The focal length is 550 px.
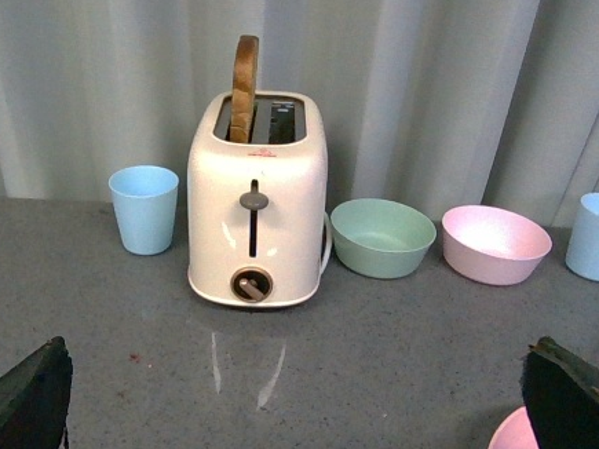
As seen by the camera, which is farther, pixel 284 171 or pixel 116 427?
pixel 284 171

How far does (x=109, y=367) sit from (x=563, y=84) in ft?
1.922

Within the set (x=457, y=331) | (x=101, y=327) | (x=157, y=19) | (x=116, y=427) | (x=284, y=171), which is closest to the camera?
(x=116, y=427)

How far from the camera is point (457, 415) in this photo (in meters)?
0.463

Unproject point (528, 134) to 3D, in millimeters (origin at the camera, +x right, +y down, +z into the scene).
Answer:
(283, -112, 718)

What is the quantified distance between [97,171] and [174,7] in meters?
0.236

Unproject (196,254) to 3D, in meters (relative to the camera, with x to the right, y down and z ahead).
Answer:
(-0.100, 0.029, 0.526)

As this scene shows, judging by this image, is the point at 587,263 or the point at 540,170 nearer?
the point at 587,263

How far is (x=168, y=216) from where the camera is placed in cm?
61.5

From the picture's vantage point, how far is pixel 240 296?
1.718 feet

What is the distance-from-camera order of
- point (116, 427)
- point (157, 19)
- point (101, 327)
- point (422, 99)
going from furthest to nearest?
point (422, 99)
point (157, 19)
point (101, 327)
point (116, 427)

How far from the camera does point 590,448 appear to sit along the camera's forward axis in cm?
8.7

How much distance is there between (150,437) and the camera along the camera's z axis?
408mm

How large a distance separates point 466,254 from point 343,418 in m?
0.272

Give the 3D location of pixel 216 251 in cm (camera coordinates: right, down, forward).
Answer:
(-7.7, 2.5, 50.6)

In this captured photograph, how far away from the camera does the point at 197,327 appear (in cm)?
52.7

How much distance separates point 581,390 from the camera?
0.088 m

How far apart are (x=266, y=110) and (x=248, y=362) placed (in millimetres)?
277

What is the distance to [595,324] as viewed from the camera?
596 mm

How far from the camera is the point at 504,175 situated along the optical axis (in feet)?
2.497

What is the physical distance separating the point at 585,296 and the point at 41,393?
663mm

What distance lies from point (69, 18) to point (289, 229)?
1.231 ft

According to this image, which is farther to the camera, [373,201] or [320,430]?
[373,201]
